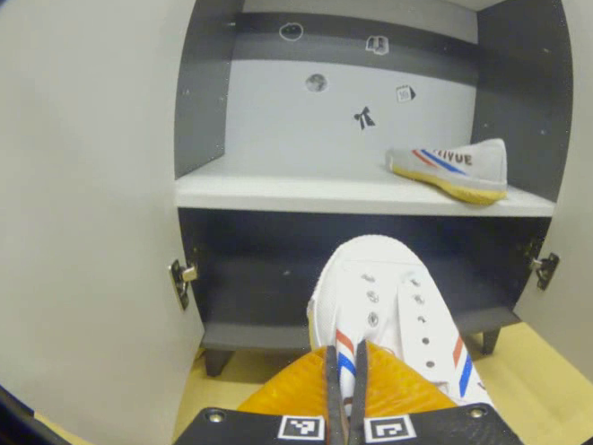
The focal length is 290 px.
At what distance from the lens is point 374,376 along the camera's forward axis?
96mm

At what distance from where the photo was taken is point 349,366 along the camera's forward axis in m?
0.11

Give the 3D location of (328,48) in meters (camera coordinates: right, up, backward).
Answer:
(0.039, 0.290, -0.350)

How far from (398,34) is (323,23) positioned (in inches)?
4.75

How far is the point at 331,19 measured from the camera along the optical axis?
1.064ft

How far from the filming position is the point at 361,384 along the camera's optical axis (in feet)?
0.30

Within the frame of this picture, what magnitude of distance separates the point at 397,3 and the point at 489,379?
0.68m

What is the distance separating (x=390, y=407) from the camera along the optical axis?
0.250 feet

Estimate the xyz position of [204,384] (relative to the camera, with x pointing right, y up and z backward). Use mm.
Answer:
(-134, -253, -325)

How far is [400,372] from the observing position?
0.10 metres

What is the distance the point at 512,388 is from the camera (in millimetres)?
263

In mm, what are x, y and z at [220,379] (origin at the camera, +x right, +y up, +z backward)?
(-114, -248, -336)

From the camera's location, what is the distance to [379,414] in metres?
0.07

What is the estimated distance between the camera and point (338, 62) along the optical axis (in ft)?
1.19

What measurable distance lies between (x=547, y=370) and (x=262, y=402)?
505mm
